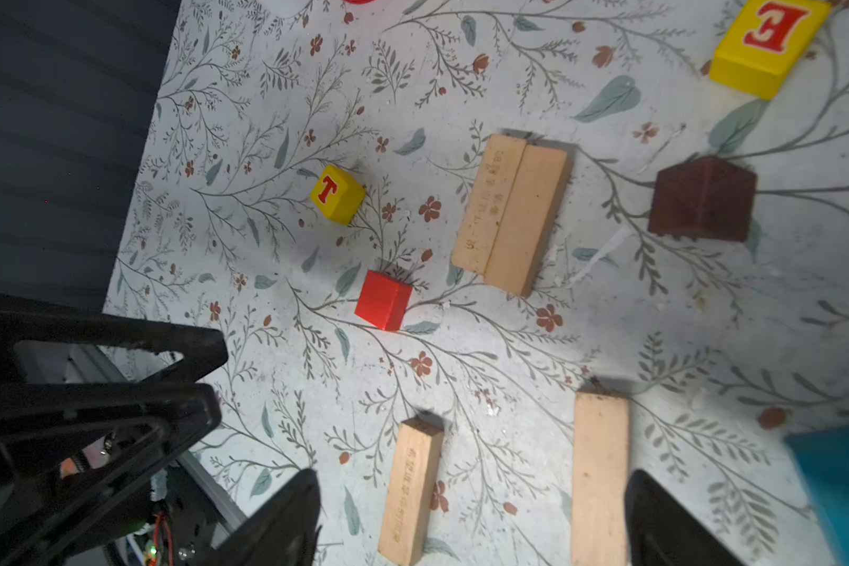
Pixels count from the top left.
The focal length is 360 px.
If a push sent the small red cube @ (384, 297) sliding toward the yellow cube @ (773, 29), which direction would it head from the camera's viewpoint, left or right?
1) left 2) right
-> 2
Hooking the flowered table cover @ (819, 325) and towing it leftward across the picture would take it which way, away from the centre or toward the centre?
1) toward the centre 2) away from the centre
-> 1
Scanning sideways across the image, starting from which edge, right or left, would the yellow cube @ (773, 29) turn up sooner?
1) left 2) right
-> 2
